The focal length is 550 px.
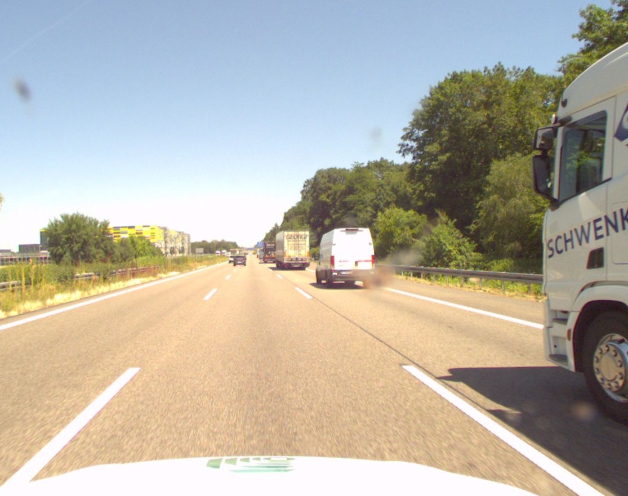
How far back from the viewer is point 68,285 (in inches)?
877

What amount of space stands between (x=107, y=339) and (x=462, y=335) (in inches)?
263

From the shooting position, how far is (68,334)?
1058cm

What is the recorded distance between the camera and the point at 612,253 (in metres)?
5.34

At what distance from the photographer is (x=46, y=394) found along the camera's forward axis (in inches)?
230

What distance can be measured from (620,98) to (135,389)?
220 inches

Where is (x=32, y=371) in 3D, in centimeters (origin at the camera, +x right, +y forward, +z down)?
(-390, 701, 168)

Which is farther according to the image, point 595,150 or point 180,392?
point 180,392

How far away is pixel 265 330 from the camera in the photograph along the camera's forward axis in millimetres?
11342

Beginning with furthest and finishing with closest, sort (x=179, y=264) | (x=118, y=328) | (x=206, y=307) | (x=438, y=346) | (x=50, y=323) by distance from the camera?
(x=179, y=264) → (x=206, y=307) → (x=50, y=323) → (x=118, y=328) → (x=438, y=346)

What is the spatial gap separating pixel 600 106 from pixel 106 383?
5904 mm

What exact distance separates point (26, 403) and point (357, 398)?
3.49 meters

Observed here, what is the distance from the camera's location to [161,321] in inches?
506

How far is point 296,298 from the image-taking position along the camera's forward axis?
19656 millimetres

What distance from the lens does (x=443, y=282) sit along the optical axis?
95.6ft

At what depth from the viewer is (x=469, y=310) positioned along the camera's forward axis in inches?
606

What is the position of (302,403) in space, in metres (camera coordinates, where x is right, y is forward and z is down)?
(-0.17, 5.64, 1.59)

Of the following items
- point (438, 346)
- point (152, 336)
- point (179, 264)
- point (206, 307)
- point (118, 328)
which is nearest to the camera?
point (438, 346)

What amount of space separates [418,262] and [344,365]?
101 ft

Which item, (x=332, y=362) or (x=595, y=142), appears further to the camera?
(x=332, y=362)

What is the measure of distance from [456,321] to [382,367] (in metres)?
5.68

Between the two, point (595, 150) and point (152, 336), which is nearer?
point (595, 150)

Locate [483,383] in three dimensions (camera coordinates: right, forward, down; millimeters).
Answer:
(1907, 6739, 1570)
